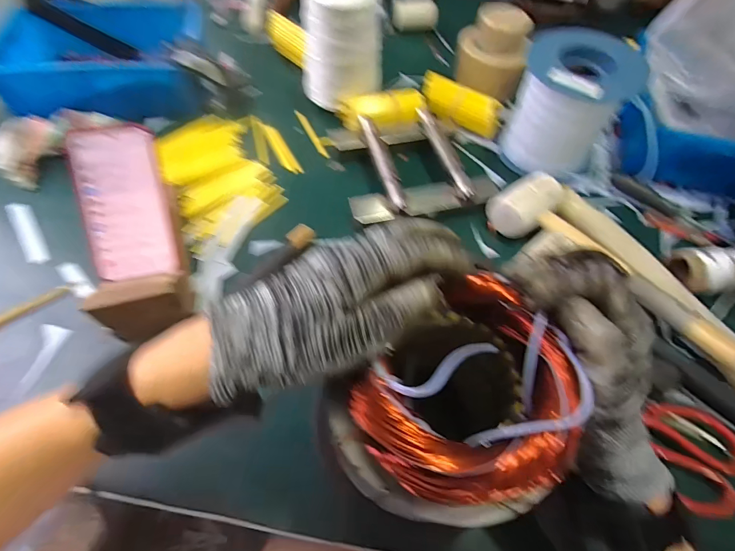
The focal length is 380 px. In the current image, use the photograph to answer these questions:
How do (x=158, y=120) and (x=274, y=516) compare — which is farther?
(x=158, y=120)

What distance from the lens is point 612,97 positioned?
1.539 feet

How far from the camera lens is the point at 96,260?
40.1 centimetres

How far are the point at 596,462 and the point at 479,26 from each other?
0.601m

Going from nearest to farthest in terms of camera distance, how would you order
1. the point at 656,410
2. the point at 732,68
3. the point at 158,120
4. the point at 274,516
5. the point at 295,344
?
the point at 295,344, the point at 274,516, the point at 656,410, the point at 732,68, the point at 158,120

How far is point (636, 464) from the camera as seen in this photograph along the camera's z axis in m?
0.224

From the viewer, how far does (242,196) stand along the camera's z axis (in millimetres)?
506

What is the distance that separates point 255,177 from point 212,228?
9.9 cm

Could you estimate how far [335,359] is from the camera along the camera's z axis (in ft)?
0.596

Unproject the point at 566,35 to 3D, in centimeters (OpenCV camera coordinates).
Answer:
(25.9, -31.3, 49.1)

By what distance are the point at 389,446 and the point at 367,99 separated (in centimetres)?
51.6

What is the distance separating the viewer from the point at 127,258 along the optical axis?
409 mm

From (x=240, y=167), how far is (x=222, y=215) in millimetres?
87

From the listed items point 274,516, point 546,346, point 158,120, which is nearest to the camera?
point 546,346

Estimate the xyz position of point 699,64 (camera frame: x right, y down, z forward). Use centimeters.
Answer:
(44.3, -28.1, 50.2)

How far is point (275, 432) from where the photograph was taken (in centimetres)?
35.4

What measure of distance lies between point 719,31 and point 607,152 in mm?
178

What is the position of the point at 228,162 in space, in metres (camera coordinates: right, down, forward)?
(-0.198, -0.160, 0.534)

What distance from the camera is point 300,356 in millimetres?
181

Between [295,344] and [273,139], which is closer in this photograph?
[295,344]

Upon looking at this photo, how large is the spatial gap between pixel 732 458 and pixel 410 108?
0.553 meters

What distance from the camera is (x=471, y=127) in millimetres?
596
